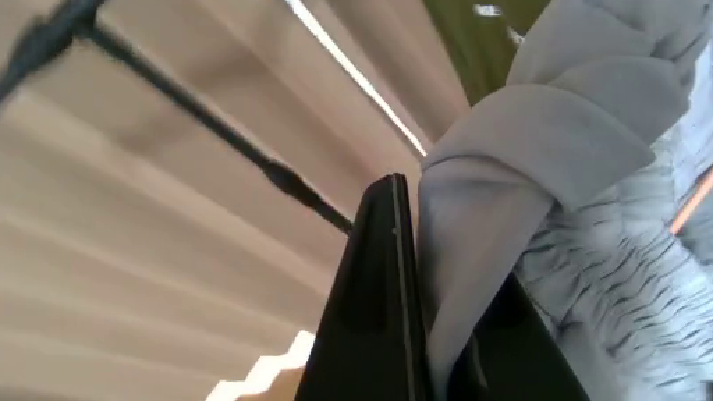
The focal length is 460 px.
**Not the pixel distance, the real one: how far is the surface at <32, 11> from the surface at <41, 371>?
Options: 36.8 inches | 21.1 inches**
36.8 inches

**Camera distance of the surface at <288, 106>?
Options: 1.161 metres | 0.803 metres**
0.803 metres

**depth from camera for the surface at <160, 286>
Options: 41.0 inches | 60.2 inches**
41.0 inches

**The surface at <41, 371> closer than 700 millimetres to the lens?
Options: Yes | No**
No

